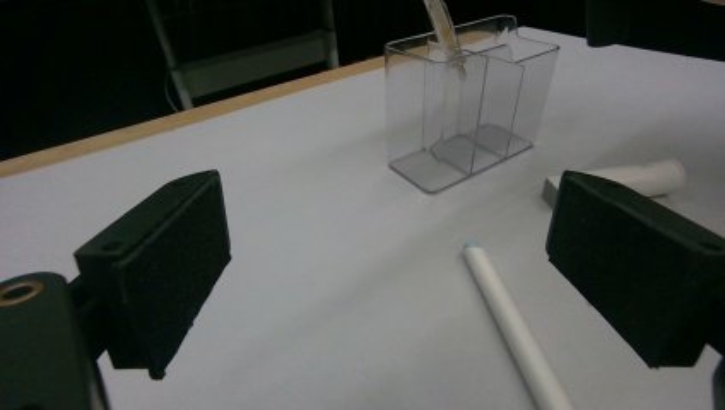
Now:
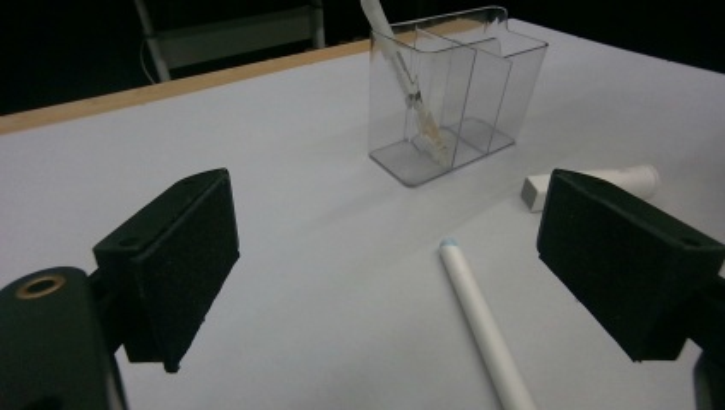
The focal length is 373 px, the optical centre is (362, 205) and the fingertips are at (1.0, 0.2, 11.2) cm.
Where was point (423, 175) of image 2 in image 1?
[442, 181]
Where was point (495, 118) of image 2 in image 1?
[511, 123]
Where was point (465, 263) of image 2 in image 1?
[490, 264]
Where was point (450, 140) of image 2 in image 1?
[468, 147]
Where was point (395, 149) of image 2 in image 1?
[414, 158]
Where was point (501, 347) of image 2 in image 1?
[532, 347]
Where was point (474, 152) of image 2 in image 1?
[492, 157]
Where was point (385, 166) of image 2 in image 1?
[405, 175]
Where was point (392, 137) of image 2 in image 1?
[410, 147]
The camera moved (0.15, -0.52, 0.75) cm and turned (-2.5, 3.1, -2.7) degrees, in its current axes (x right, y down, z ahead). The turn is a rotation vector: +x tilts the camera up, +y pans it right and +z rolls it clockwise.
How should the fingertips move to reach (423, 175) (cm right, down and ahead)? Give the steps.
In image 1: (442, 181)
Lens distortion: small
Corrected for the turn = (442, 181) rotated by (2.5, -3.1, 2.7) degrees = (423, 168)
Shift in y = 168 - 175 = -7 px, too small to triangulate
Depth ≈ 28.5 cm
Right of the camera = (x - centre x) * depth / focal length = (423 - 362) * 28.5 / 373 = 4.7 cm
Down from the camera = (y - centre y) * depth / focal length = (175 - 205) * 28.5 / 373 = -2.3 cm
From the fingertips = (right, down, depth) - fingertips = (4.7, -2.3, 28.5) - (1.0, 0.2, 11.2) = (3.7, -2.5, 17.3) cm
Between the fingers? no
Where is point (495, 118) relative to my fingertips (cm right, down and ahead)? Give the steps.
In image 1: (511, 123)
Lens distortion: small
Corrected for the turn = (511, 123) rotated by (2.5, -3.1, 2.7) degrees = (493, 114)
Shift in y = 114 - 118 = -4 px, too small to triangulate
Depth ≈ 29.2 cm
Right of the camera = (x - centre x) * depth / focal length = (495 - 362) * 29.2 / 373 = 10.4 cm
Down from the camera = (y - centre y) * depth / focal length = (118 - 205) * 29.2 / 373 = -6.8 cm
From the fingertips = (right, down, depth) - fingertips = (10.4, -6.8, 29.2) - (1.0, 0.2, 11.2) = (9.4, -7.0, 18.0) cm
Between the fingers? no
